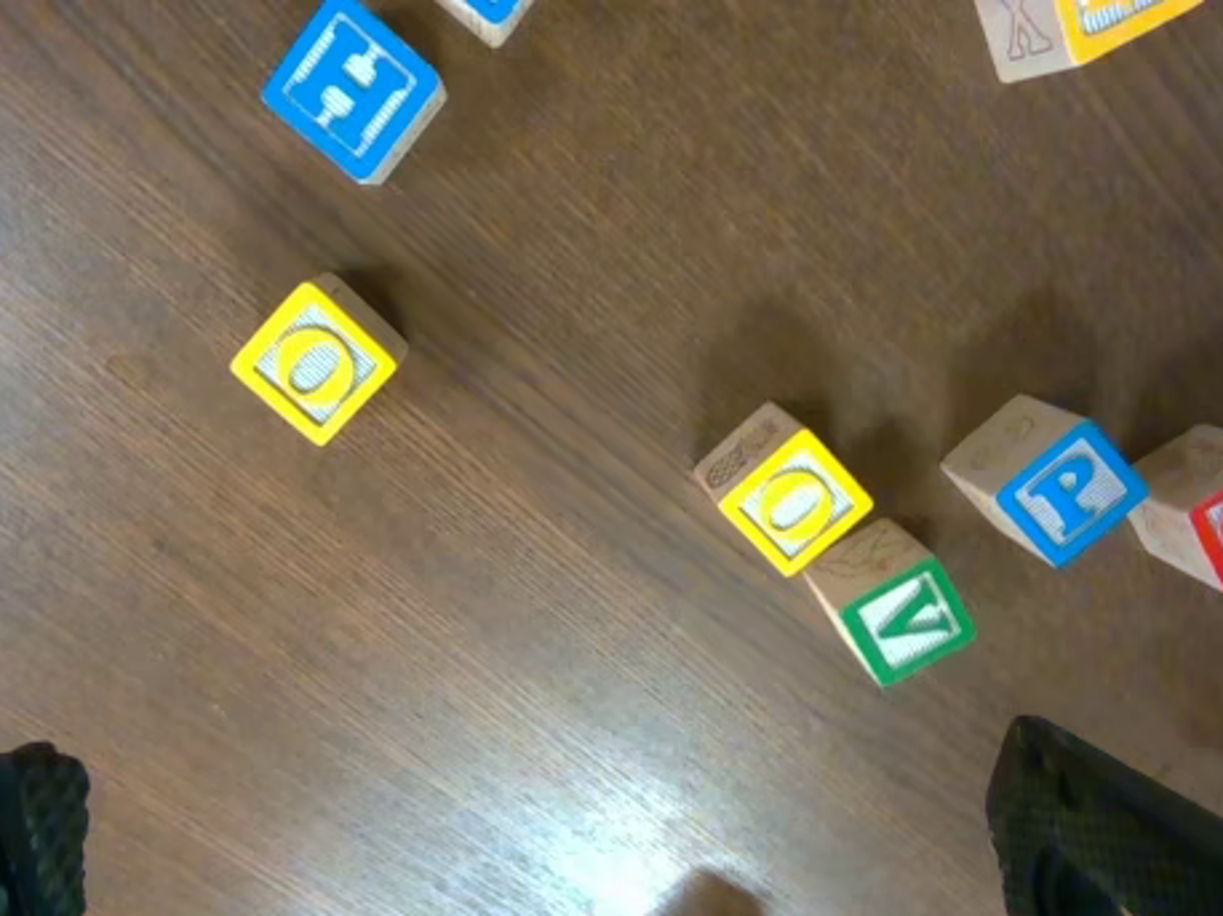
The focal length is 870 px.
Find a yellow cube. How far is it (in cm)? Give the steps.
Position in the image: (791, 498)
Edges: (733, 433), (830, 543)
Apparent size = √((830 - 733)² + (543 - 433)²) = 147 px
Real size ≈ 4.0 cm
Depth = focal length × real size / apparent size = 870 × 4.0 / 147 = 23.7 cm
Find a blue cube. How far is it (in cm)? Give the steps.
Position in the image: (353, 92)
Edges: (298, 45), (415, 138)
Apparent size = √((415 - 298)² + (138 - 45)²) = 149 px
Real size ≈ 3.2 cm
Depth = focal length × real size / apparent size = 870 × 3.2 / 149 = 18.7 cm
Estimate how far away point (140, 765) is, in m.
0.284
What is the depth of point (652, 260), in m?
0.235
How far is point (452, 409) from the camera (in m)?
0.248
